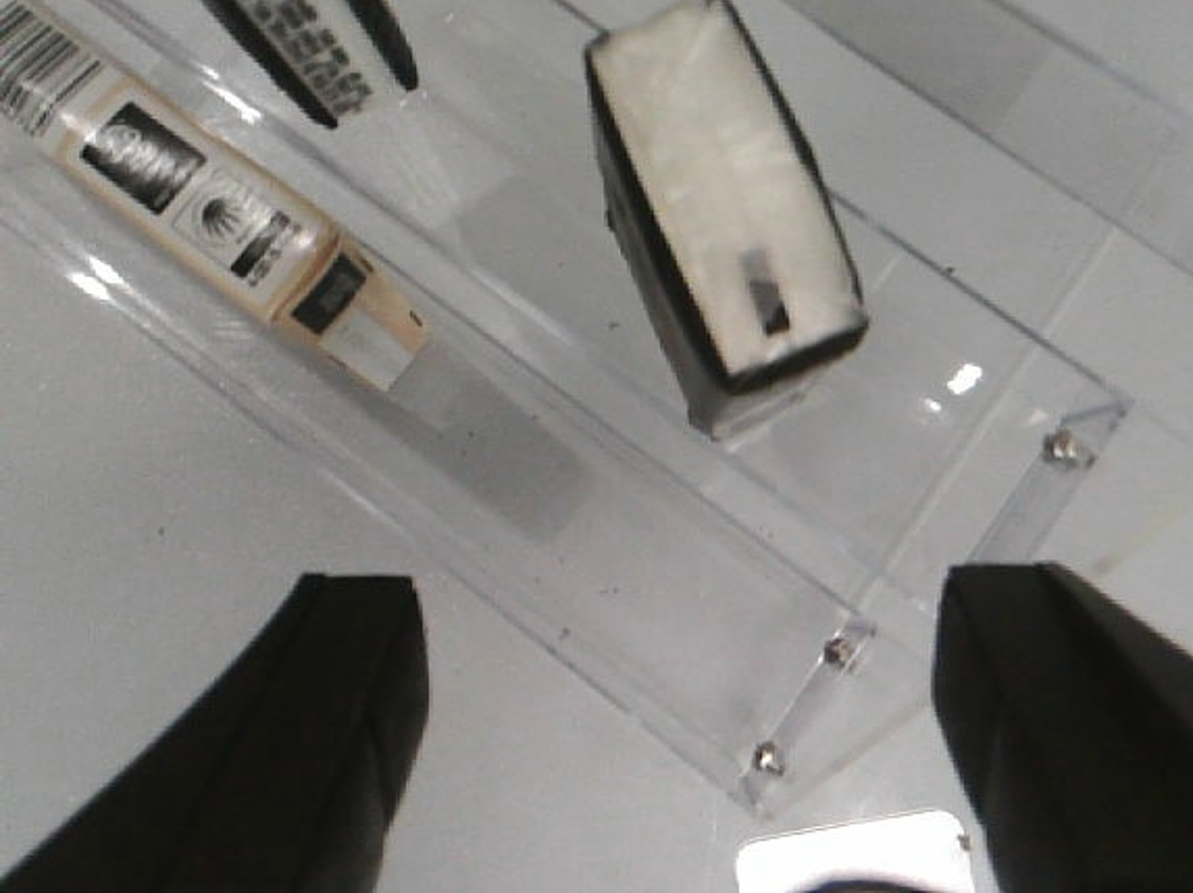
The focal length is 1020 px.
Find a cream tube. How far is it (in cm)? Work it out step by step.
Pixel: (271, 248)
Edge pixels: (157, 242), (227, 147)
Apparent span = sqrt((227 - 157)^2 + (242 - 147)^2) = 118 px
Physical span: about 2.4 cm
Distance from the camera = focal length * physical span / apparent span = 1020 * 2.4 / 118 = 20.7 cm
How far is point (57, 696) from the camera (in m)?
0.272
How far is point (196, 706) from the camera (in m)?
0.089
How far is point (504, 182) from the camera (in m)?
0.301
